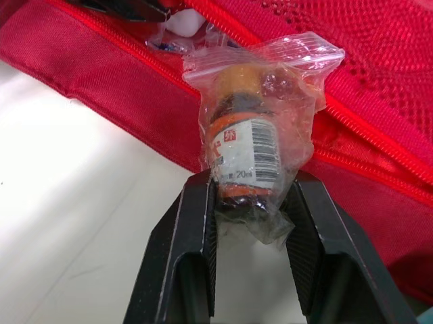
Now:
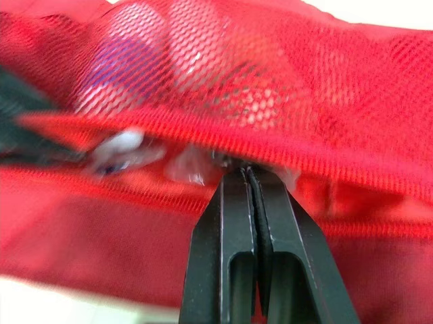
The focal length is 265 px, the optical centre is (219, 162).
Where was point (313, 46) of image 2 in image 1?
out of view
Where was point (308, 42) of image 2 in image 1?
out of view
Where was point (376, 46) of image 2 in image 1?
out of view
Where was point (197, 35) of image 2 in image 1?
out of view
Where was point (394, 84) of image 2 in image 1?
out of view
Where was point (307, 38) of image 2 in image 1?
out of view
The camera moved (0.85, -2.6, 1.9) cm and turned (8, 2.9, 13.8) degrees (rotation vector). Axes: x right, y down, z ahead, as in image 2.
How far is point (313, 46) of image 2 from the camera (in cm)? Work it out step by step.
Match in image 1: out of view, so can't triangulate
Depth: about 11.0 cm
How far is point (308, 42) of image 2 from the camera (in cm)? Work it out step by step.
Match in image 1: out of view, so can't triangulate
Depth: about 11.1 cm
